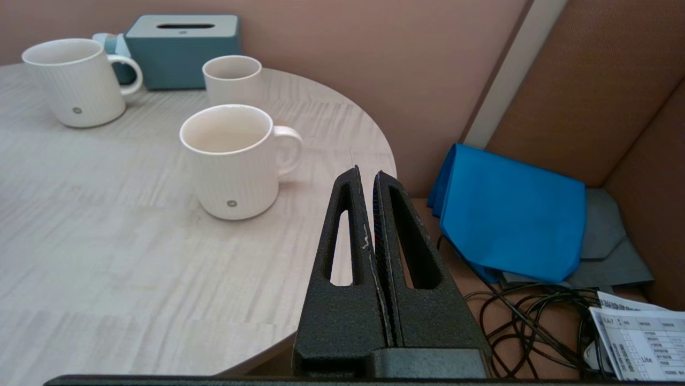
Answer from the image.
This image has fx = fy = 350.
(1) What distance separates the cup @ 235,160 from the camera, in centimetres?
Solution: 32.7 cm.
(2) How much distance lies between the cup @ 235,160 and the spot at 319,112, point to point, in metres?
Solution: I'd say 0.279 m.
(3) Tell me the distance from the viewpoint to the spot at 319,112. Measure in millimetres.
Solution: Estimated at 578 mm.
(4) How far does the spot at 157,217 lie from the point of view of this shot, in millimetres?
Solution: Its depth is about 387 mm.
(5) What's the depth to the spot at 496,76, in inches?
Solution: I'd say 27.7 in.
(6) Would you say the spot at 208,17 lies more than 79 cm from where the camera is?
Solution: No.
